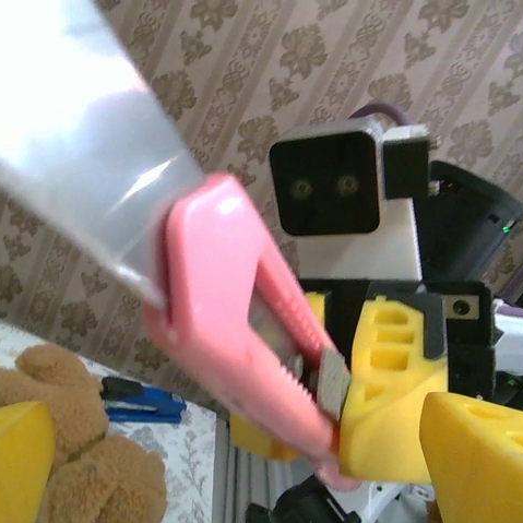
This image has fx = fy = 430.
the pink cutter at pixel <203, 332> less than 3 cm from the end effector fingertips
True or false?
False
